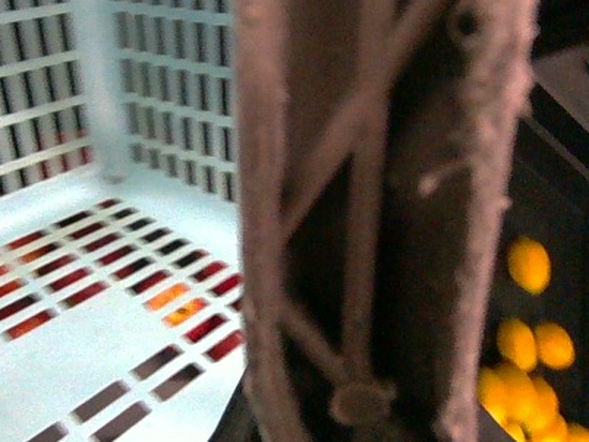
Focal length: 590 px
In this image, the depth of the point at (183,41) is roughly 0.30 m.
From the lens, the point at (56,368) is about 0.26 m away.
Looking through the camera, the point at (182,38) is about 0.30 m away.
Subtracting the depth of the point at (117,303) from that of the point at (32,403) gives -0.05 m.
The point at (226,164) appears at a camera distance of 0.32 m.
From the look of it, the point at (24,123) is 0.31 m from the camera.
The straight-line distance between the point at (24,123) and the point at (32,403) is 0.15 m.
